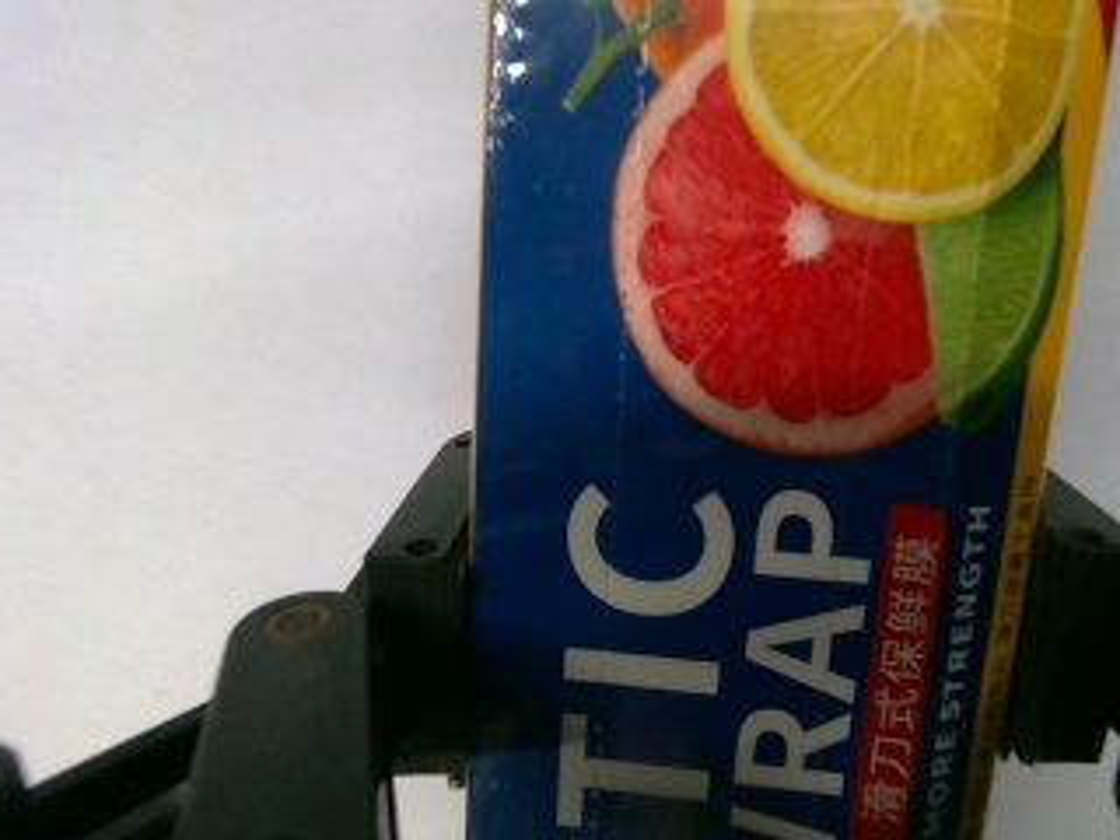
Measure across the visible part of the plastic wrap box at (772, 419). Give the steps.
True size: about 5.0 cm
Opposite edges: (481, 410), (1044, 428)
Size in pixels = sqrt((1044 - 481)^2 + (428 - 410)^2) = 563 px
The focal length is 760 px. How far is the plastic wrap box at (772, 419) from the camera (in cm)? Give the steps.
Depth = focal length * true size / size in pixels = 760 * 5.0 / 563 = 6.7 cm
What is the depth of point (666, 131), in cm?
6.2
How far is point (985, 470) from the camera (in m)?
0.066
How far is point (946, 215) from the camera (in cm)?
6.1
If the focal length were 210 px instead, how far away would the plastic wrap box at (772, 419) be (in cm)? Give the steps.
Depth = focal length * true size / size in pixels = 210 * 5.0 / 563 = 1.9 cm
